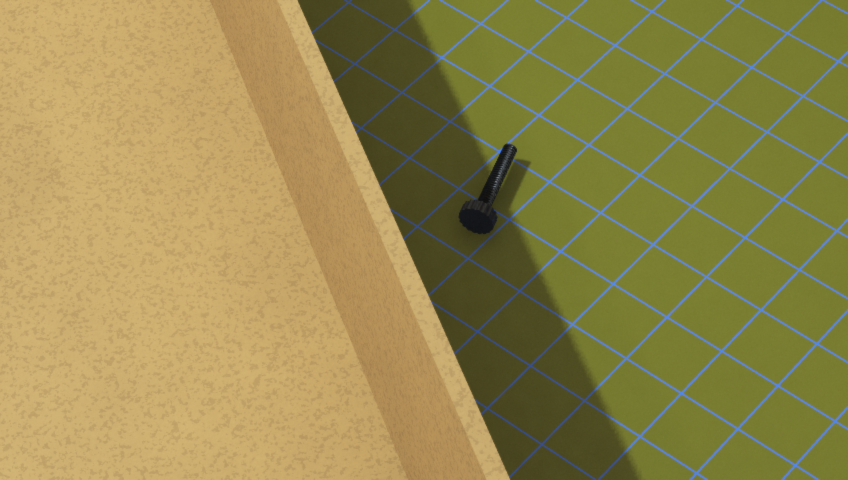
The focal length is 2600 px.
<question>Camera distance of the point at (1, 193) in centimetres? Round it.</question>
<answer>68 cm</answer>
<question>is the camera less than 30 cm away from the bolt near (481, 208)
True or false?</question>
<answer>false</answer>
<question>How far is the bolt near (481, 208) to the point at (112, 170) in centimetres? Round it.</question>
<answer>10 cm</answer>
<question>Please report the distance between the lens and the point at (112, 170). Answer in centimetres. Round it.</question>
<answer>68 cm</answer>
